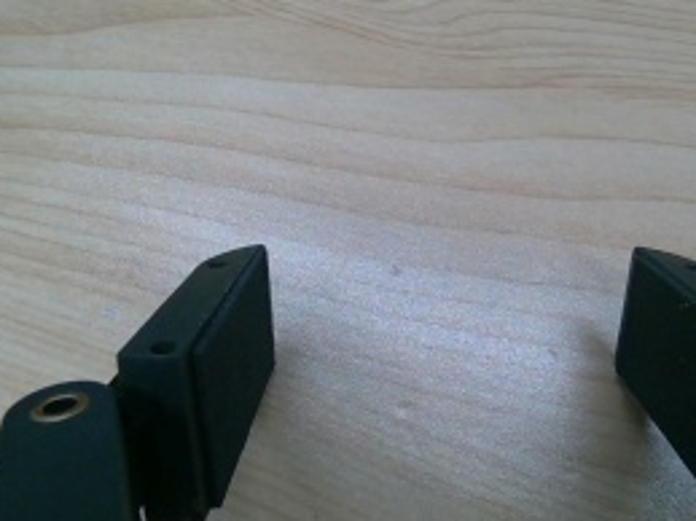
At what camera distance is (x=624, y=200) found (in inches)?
4.66

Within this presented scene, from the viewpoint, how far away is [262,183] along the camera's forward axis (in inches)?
5.01

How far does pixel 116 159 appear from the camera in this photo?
13.4 centimetres

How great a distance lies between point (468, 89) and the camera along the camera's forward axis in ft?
0.45

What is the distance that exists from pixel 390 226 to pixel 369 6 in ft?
0.22

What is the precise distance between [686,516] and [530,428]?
0.03 meters

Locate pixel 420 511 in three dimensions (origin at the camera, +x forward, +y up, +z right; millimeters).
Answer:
(94, -41, 12)

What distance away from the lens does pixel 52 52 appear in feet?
0.50

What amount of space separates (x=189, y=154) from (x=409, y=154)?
49 mm

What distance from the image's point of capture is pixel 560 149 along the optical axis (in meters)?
0.13

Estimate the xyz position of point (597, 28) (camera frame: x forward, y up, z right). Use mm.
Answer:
(144, 59, 64)

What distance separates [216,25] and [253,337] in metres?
0.10

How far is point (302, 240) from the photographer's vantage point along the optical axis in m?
0.12

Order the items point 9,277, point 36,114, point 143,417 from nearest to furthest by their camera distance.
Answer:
1. point 143,417
2. point 9,277
3. point 36,114

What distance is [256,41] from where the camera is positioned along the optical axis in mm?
149

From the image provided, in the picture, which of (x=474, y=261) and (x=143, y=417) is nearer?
(x=143, y=417)

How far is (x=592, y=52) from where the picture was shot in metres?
0.14

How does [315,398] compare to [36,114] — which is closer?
[315,398]

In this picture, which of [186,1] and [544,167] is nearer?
[544,167]

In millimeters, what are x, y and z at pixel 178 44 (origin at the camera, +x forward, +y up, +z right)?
(151, 54, -42)

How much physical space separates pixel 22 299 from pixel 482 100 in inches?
4.14

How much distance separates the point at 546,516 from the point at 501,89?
0.09 m

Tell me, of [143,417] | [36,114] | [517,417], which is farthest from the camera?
[36,114]
